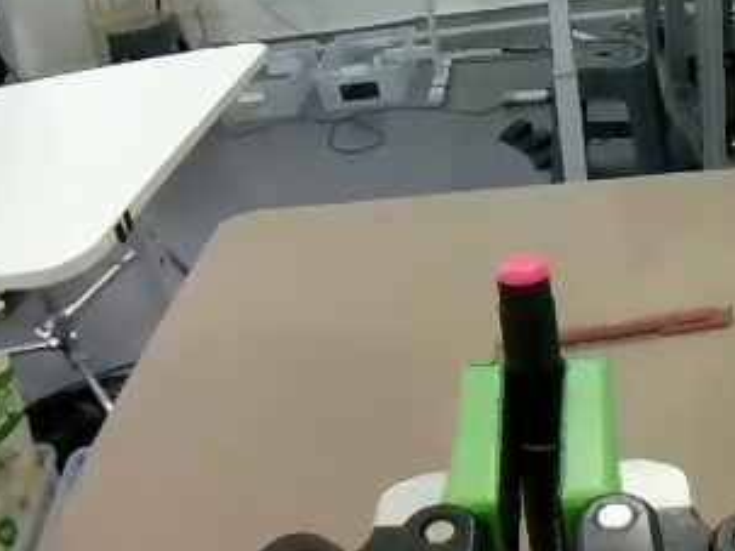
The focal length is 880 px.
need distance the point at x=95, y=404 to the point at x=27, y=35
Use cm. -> That's roughly 296.7 cm.
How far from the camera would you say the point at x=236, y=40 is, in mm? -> Its depth is about 4219 mm.
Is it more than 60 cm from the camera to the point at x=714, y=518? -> no
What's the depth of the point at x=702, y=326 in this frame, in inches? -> Roughly 19.3 in from the viewpoint.
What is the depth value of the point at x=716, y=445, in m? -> The camera is 0.412 m from the point at x=716, y=445.
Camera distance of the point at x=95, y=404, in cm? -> Roughly 213.0 cm from the viewpoint.
